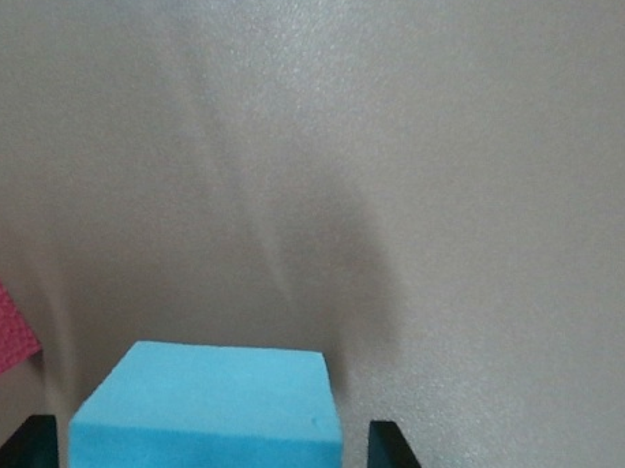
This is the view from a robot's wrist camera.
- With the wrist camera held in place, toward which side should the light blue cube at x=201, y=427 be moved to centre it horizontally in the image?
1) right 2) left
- 1
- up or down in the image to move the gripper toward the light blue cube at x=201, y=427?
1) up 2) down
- 1
